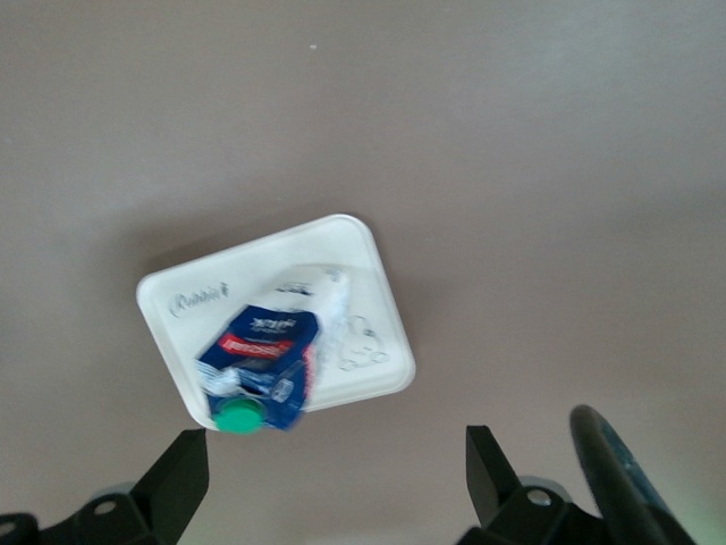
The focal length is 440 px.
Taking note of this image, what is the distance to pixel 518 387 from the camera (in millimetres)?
504

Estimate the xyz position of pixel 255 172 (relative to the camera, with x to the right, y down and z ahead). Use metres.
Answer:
(-0.121, -0.112, 0.481)

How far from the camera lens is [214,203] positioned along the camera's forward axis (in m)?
0.498

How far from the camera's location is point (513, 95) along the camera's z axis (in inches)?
16.68

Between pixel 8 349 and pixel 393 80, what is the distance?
0.615 meters

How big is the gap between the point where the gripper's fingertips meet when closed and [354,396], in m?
0.380

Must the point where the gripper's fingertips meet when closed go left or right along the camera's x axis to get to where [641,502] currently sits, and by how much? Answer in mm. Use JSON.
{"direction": "right", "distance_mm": 70}

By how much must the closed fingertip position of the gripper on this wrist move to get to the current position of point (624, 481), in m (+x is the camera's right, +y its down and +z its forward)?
(0.067, -0.015, -0.070)

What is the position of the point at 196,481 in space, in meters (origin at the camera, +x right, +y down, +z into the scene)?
(-0.054, 0.067, 0.140)

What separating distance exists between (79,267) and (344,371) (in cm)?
35.6

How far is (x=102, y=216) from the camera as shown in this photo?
1.713 ft

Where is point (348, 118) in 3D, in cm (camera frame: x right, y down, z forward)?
(-1.8, -16.0, 45.2)

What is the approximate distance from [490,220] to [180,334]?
1.292 ft

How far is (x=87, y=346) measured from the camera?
0.576 m

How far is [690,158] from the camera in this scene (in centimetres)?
41.5

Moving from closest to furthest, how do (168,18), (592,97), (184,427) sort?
1. (592,97)
2. (168,18)
3. (184,427)

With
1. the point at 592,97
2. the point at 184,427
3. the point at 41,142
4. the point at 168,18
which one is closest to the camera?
the point at 592,97

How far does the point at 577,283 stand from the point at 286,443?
1.335ft

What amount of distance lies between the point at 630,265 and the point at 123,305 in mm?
591

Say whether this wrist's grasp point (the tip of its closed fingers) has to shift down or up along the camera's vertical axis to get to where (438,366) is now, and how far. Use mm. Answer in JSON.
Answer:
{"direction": "down", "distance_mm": 47}

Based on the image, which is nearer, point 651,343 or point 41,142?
point 651,343

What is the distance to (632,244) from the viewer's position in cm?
44.4

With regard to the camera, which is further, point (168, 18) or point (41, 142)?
point (41, 142)

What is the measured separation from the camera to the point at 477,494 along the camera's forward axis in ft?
0.446

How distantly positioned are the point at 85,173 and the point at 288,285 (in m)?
0.296

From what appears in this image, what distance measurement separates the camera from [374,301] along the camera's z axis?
49.6cm

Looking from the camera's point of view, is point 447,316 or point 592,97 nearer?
point 592,97
